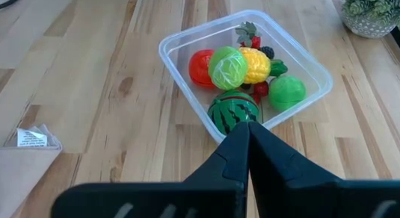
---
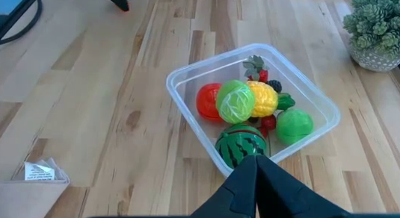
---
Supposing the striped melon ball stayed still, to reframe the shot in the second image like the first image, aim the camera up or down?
down
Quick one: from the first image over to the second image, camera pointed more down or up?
up
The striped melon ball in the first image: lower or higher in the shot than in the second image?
higher
